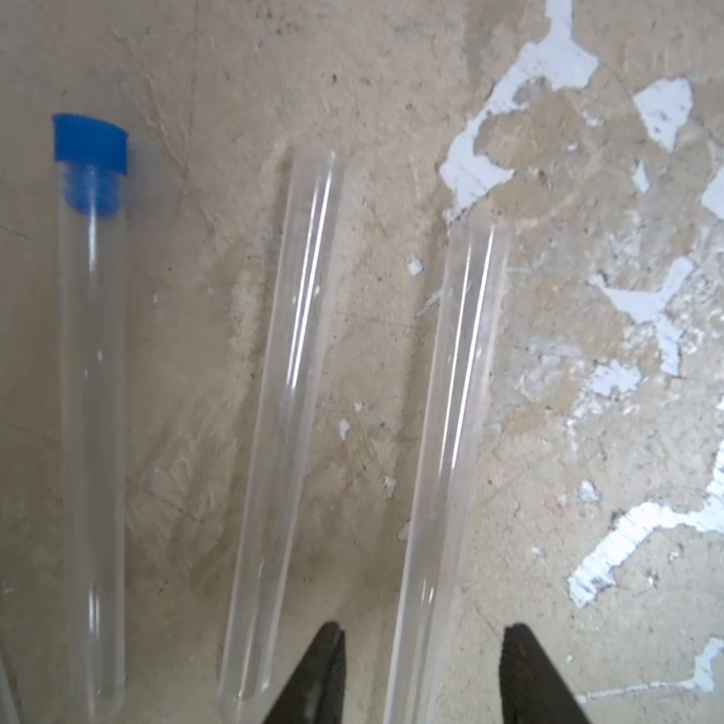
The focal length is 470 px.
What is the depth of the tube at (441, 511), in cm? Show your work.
Actual size ≈ 1.5 cm
Edge pixels: (412, 508), (466, 515)
Apparent size = √((466 − 412)² + (515 − 508)²) = 54 px
Distance = focal length × actual size / apparent size = 470 × 1.5 / 54 = 13.1 cm
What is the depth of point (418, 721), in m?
0.14
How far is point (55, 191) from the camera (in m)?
0.13
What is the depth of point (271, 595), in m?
0.14
